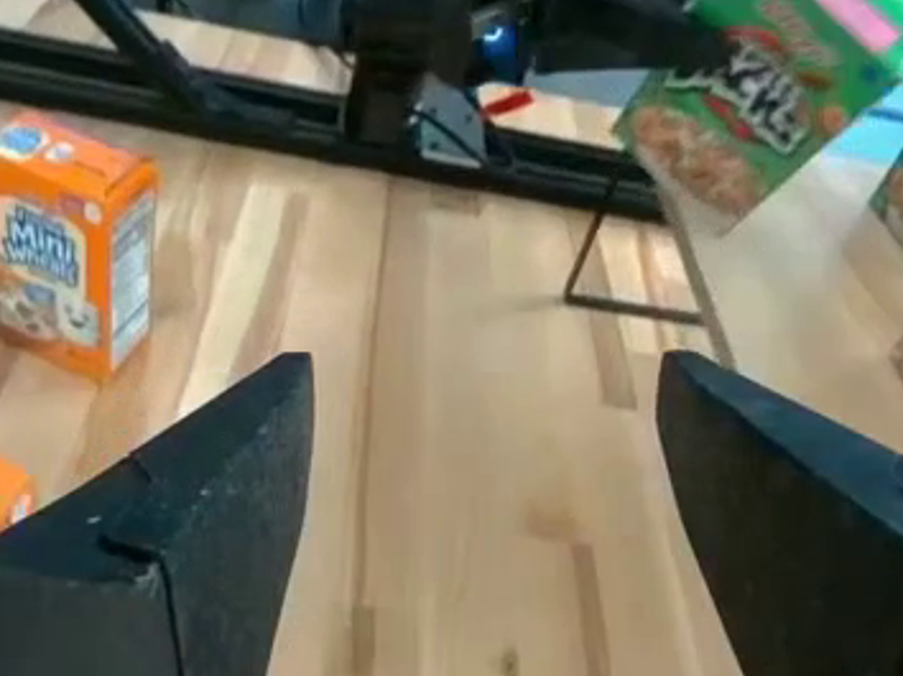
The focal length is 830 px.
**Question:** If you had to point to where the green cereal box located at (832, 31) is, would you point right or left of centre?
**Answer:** right

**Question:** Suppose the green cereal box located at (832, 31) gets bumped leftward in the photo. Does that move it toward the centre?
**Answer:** yes

